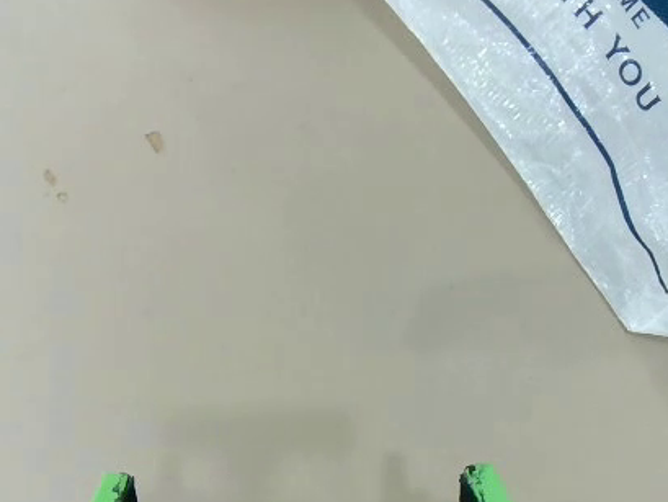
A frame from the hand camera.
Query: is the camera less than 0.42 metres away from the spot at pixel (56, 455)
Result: Yes
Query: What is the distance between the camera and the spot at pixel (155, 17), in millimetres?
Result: Somewhere near 282 millimetres.
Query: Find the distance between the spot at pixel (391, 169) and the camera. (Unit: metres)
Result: I'd estimate 0.266 metres.
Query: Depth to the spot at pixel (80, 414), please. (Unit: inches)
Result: It's 9.5 inches away.
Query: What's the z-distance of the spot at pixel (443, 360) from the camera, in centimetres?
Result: Looks like 24.9 centimetres.
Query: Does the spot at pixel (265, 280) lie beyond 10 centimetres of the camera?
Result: Yes
